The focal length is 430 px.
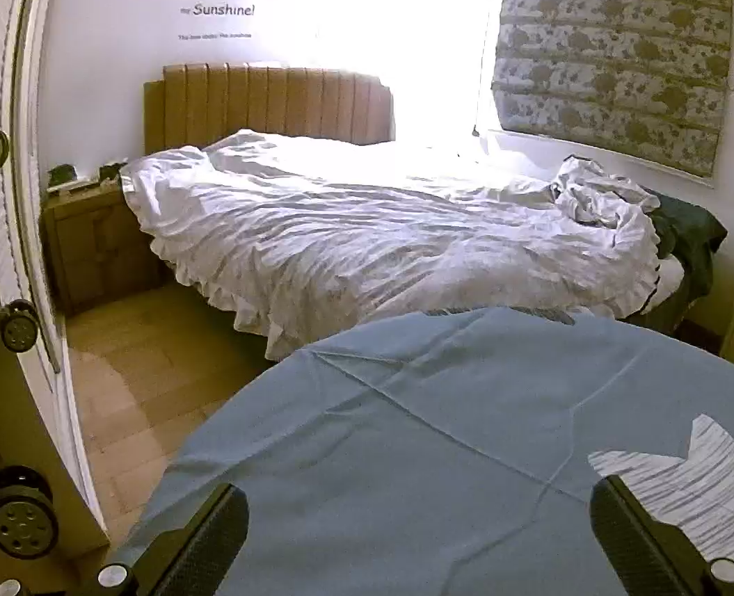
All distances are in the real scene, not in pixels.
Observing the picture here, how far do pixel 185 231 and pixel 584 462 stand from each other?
4.547 feet

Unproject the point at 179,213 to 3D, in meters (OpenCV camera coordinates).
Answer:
(-0.677, -0.321, 1.433)

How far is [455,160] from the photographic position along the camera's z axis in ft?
7.43

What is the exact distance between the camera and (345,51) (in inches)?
97.13

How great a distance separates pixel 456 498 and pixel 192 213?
1414 mm

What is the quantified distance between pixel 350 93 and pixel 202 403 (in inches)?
84.22

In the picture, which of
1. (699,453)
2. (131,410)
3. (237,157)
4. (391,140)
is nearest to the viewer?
(699,453)

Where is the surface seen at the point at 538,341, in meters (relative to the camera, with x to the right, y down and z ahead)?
(0.148, 0.035, 0.349)

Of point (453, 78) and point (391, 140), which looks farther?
point (391, 140)

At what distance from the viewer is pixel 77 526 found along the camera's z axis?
638 millimetres

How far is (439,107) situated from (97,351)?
89.24 inches

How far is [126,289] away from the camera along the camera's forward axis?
5.701 feet

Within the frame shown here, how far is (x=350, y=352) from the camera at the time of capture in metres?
0.31

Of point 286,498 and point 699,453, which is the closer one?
point 286,498

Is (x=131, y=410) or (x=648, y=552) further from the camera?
(x=131, y=410)

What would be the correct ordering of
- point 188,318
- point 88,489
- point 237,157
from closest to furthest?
1. point 88,489
2. point 188,318
3. point 237,157

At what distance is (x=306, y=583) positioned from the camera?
15.0 cm

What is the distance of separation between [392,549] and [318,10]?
2865 millimetres

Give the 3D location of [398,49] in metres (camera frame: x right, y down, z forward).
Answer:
(0.156, -1.708, 2.565)

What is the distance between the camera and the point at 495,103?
2143mm

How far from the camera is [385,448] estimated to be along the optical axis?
23.0 centimetres

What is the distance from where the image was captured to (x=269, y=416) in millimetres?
245

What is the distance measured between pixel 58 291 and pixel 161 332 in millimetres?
623
